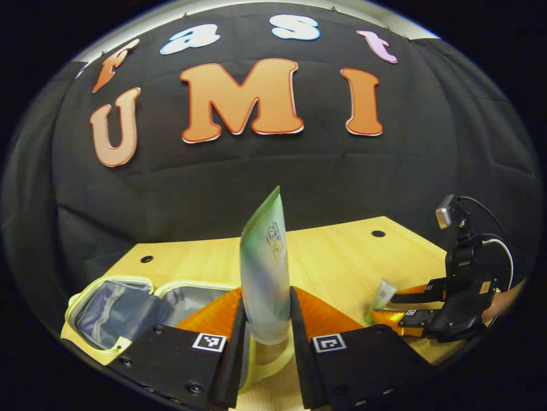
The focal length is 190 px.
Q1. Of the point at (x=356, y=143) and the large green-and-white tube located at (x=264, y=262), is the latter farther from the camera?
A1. no

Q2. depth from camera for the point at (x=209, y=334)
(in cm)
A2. 7.0 cm

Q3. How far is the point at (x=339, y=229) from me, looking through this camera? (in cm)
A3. 73.0 cm

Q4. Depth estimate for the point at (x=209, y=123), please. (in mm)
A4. 493 mm

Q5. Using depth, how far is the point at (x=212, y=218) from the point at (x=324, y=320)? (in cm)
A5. 64.0 cm

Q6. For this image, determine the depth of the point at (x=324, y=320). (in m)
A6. 0.085 m

